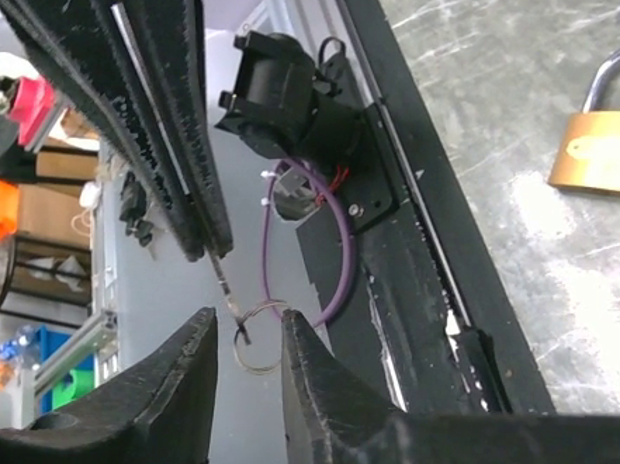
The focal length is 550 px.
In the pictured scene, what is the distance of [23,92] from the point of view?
4.125 feet

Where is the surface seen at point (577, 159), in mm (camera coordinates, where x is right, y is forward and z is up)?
(172, 371, 47)

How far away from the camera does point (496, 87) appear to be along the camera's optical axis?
44.7 cm

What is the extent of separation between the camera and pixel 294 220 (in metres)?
0.569

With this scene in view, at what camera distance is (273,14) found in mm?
702

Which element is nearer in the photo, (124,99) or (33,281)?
(124,99)

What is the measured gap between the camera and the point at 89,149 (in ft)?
6.664

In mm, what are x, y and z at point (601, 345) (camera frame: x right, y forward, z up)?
(176, 345, -69)

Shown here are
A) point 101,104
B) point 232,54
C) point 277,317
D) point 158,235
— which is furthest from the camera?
point 158,235

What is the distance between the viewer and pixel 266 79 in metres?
0.434

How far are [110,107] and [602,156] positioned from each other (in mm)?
335

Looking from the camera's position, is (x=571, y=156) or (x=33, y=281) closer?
(x=571, y=156)

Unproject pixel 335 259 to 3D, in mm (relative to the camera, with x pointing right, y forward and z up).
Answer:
(22, 513, -25)

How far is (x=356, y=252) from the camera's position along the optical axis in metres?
0.498

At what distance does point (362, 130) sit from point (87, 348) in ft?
1.839

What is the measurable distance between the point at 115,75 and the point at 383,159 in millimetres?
412

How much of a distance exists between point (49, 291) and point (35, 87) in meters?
1.136

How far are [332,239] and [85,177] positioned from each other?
1658mm

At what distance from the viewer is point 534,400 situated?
0.365 meters

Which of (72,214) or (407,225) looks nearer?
(407,225)

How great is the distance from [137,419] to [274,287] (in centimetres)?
49.3

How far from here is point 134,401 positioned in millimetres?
81

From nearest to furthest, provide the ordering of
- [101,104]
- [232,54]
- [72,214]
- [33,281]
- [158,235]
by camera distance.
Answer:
1. [101,104]
2. [232,54]
3. [158,235]
4. [33,281]
5. [72,214]
